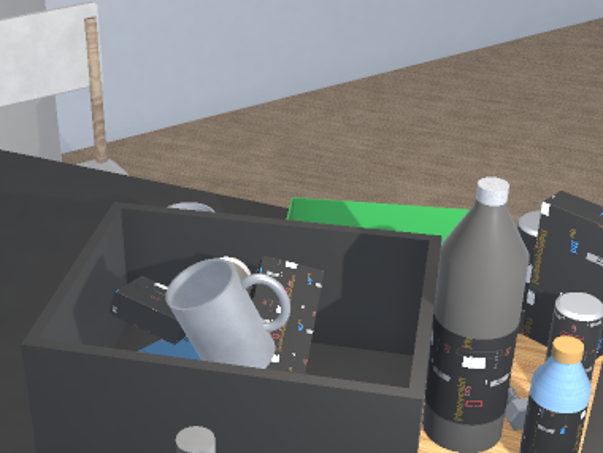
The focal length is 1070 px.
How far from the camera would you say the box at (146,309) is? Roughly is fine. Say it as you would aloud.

One hundred twenty centimetres

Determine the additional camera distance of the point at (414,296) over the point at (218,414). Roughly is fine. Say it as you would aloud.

Twenty-three centimetres

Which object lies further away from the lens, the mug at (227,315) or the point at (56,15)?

The point at (56,15)

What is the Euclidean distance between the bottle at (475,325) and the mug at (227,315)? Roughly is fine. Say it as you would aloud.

Twenty-five centimetres

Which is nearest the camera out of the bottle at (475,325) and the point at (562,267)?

The bottle at (475,325)

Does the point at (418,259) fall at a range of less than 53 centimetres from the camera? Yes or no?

No

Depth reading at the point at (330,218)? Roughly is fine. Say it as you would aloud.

One hundred fifty-four centimetres

